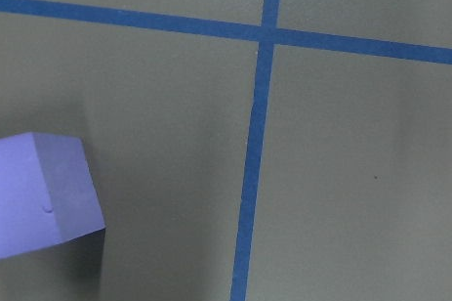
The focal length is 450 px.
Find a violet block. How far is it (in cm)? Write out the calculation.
Location: (29, 195)
Edge pixels: (13, 136), (41, 249)
Apparent size = √((41 - 13)² + (249 - 136)²) = 116 px
Real size ≈ 6.0 cm
Distance = focal length × real size / apparent size = 450 × 6.0 / 116 = 23.3 cm
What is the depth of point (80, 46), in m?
0.291
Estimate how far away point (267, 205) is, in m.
0.299
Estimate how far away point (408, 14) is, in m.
0.296
